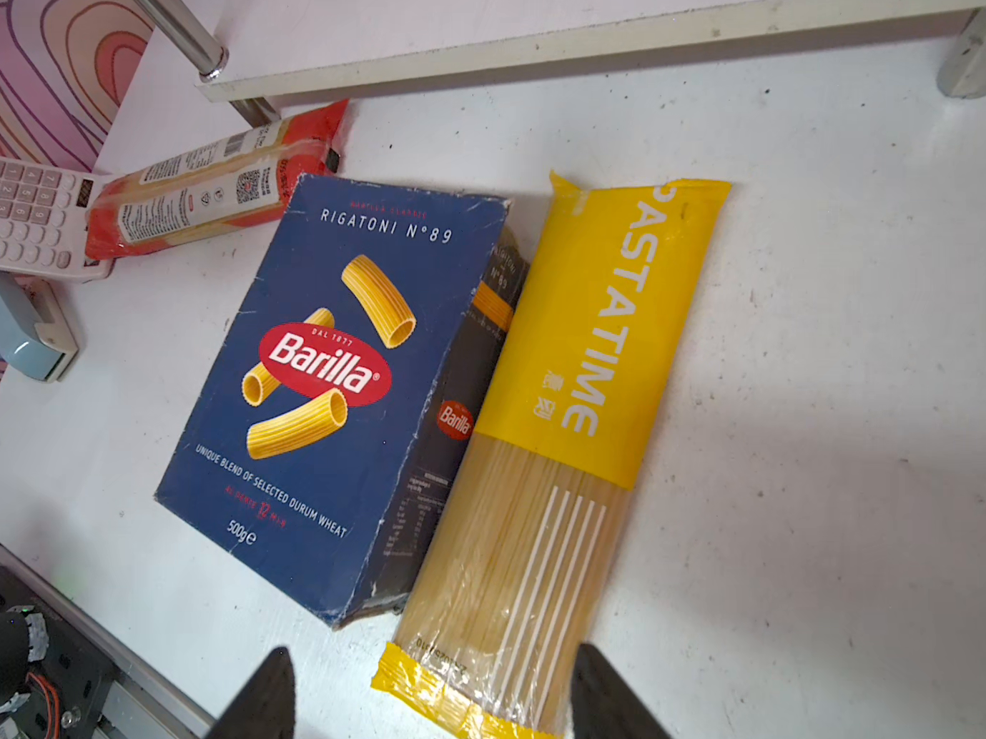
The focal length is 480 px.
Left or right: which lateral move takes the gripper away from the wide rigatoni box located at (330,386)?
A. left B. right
B

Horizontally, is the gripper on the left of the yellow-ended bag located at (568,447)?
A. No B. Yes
B

